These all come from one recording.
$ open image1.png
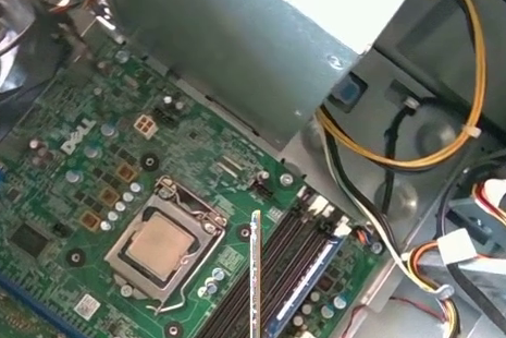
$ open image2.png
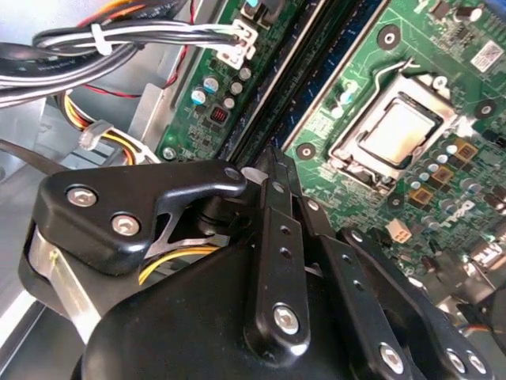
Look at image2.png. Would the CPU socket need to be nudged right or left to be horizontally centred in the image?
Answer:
left
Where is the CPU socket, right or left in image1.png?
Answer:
left
